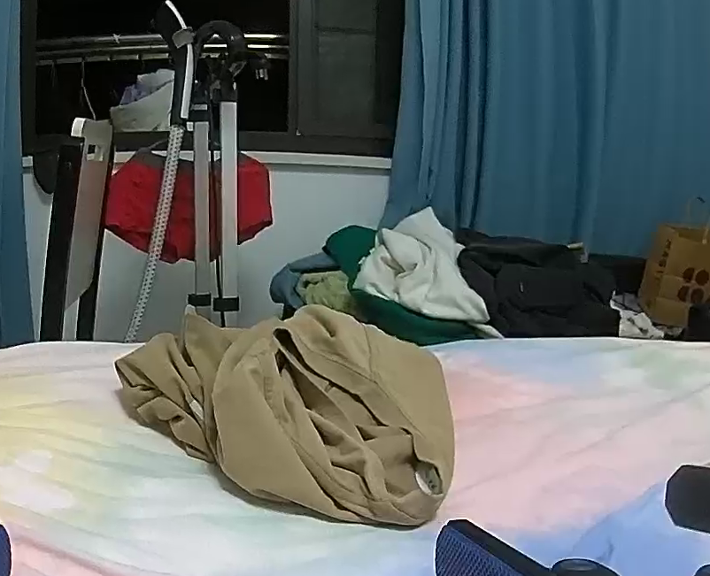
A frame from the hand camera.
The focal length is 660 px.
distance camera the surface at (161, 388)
0.56m.

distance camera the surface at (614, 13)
1.84m.

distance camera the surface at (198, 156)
1.37m.

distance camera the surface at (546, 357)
0.79m.

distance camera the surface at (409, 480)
0.48m.

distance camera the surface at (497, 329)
1.44m.

